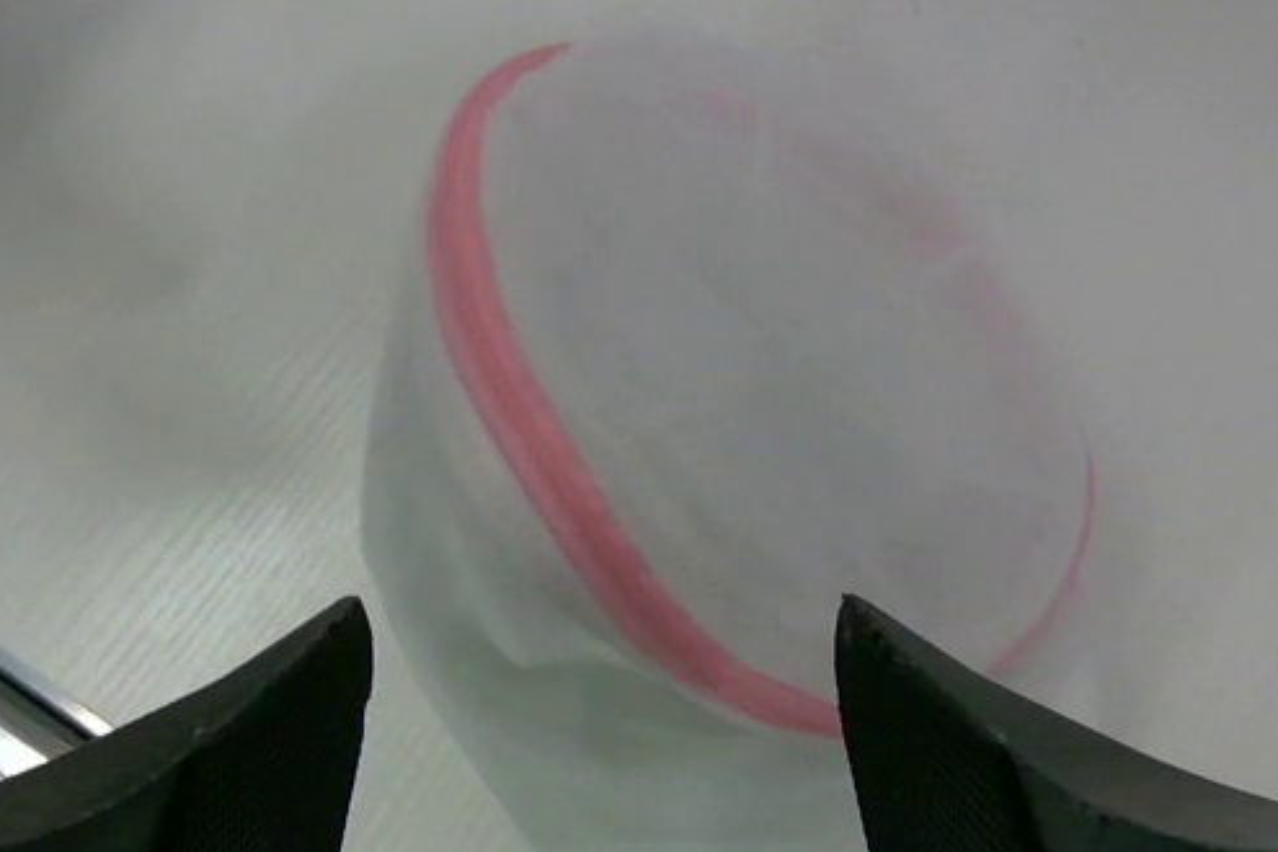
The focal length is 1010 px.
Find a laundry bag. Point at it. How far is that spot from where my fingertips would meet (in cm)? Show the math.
Where the fingertips would meet: at (596, 618), depth ~ 14.9 cm
Laundry bag: at (744, 398), depth ~ 27.4 cm
Ahead = object depth - fingertip depth = 27.4 - 14.9 = 12.5 cm
Right of the fingertips ~ 3.9 cm
Down from the fingertips ~ -4.2 cm
Total distance = sqrt(ahead**2 + right**2 + down**2) = sqrt(12.5**2 + 3.9**2 + (-4.2)**2) = 13.8 cm
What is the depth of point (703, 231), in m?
0.280
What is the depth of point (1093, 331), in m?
0.282
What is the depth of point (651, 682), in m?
0.264
